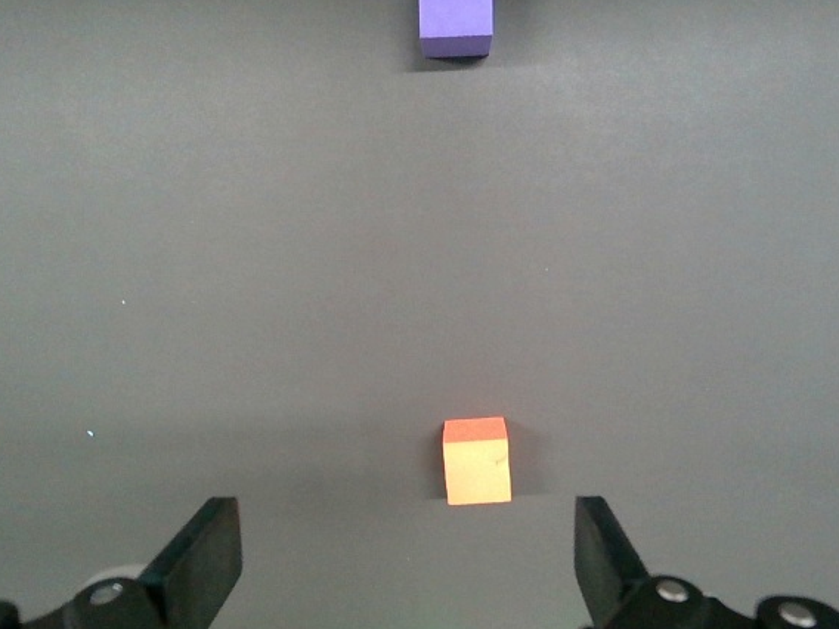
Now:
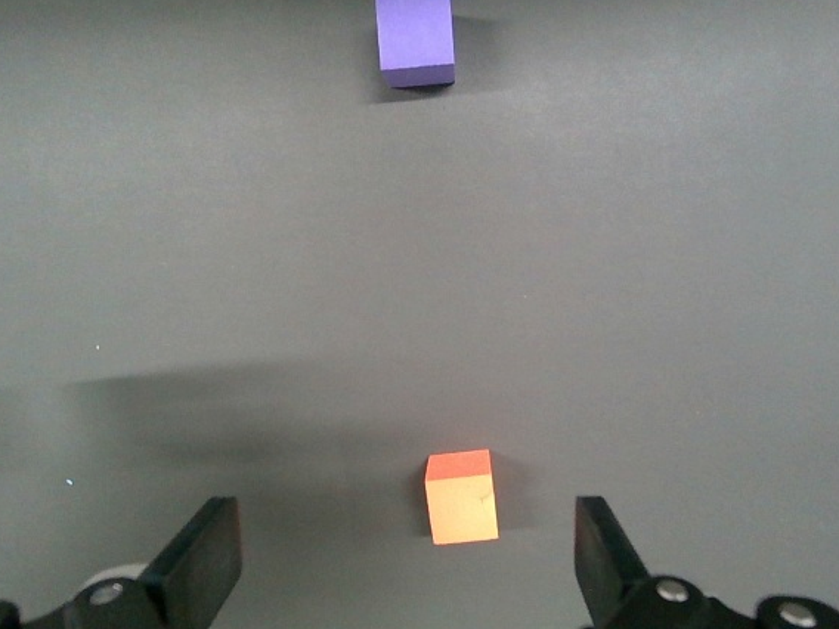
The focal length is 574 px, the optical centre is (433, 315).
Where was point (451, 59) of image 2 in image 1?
[489, 30]
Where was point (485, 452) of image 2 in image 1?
[500, 419]
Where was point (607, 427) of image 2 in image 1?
[619, 399]
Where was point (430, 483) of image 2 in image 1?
[446, 445]
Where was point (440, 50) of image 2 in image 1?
[479, 21]
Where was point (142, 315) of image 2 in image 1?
[169, 272]
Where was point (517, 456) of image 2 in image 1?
[531, 424]
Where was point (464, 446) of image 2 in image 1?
[480, 412]
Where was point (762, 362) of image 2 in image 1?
[771, 342]
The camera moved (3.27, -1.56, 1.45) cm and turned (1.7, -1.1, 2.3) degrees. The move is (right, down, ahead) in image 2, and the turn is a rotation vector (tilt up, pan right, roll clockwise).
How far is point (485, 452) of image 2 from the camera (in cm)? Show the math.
In image 1: (500, 419)
Lens distortion: small
With the camera's turn undone = (500, 419) rotated by (-1.7, 1.1, -2.3) degrees = (516, 434)
Shift in x = 516 − 485 = 31 px
Pixels from centre = 516 − 433 = 83 px
Depth = (focal length × move right − pixels from centre × move ahead) ÷ shift = (574 × 3.27 − 83 × 1.45) ÷ 31 = (1876.98 − 120.35) ÷ 31 = 1756.63 ÷ 31 = 56.7 cm
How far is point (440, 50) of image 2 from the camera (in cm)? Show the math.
In image 1: (479, 21)
Lens distortion: small
With the camera's turn undone = (479, 21) rotated by (-1.7, 1.1, -2.3) degrees = (478, 40)
Shift in x = 478 − 440 = 38 px
Pixels from centre = 478 − 433 = 45 px
Depth = (focal length × move right − pixels from centre × move ahead) ÷ shift = (574 × 3.27 − 45 × 1.45) ÷ 38 = (1876.98 − 65.25) ÷ 38 = 1811.73 ÷ 38 = 47.7 cm
